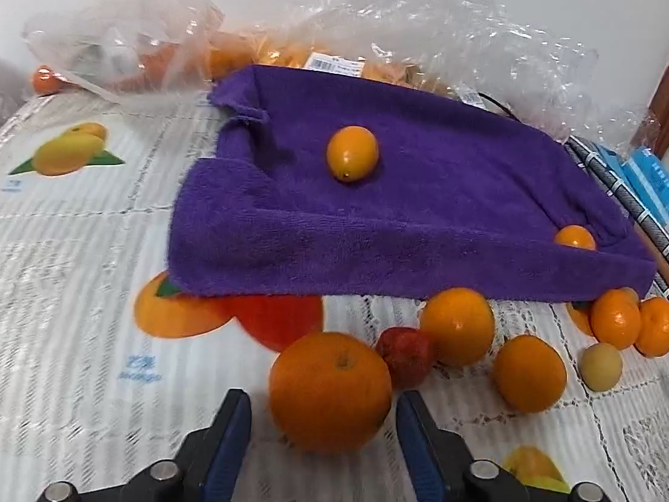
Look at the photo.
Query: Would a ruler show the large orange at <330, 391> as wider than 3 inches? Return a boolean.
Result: False
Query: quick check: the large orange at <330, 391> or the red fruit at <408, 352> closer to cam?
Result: The large orange
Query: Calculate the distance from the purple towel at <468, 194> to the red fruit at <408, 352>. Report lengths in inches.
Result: 6.7 inches
